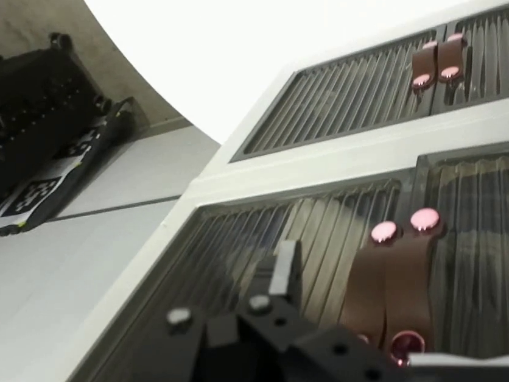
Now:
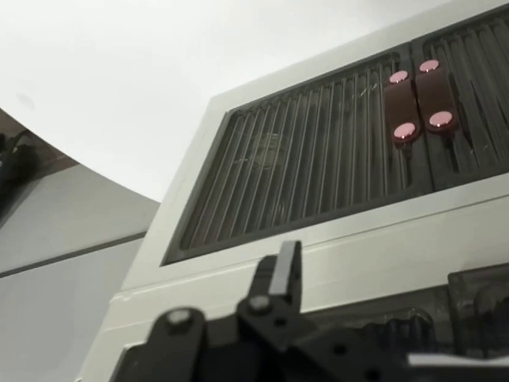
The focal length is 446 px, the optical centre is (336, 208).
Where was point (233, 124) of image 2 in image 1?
[297, 80]
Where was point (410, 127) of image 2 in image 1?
[426, 77]
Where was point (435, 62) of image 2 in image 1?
[459, 36]
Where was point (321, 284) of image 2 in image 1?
[336, 169]
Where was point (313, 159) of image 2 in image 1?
[352, 101]
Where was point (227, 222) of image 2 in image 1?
[281, 138]
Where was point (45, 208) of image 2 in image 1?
[135, 164]
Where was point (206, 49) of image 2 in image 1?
[287, 20]
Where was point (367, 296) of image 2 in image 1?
[365, 173]
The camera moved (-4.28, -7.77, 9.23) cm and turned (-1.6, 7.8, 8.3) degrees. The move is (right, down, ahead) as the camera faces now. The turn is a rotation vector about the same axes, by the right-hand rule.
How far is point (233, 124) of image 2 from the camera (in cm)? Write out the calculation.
Same point in image 1: (297, 80)
Lens distortion: small
With the camera's turn undone = (297, 80) rotated by (1.6, -7.8, -8.3) degrees = (214, 75)
Disparity in y = 75 - 124 = -49 px
Pixels from centre = 75 - 208 = -133 px
Depth = (focal length × move down - pixels from centre × move ahead) / disparity = (446 × (-7.77) - (-133) × 9.23) / (-49) = (-3465.42 - (-1227.59)) / (-49) = -2237.83 / (-49) = 45.7 cm
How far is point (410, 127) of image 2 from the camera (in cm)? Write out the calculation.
Same point in image 1: (426, 77)
Lens distortion: small
With the camera's turn undone = (426, 77) rotated by (1.6, -7.8, -8.3) degrees = (344, 58)
Disparity in y = 58 - 127 = -69 px
Pixels from centre = 58 - 208 = -150 px
Depth = (focal length × move down - pixels from centre × move ahead) / disparity = (446 × (-7.77) - (-150) × 9.23) / (-69) = (-3465.42 - (-1384.5)) / (-69) = -2080.92 / (-69) = 30.2 cm
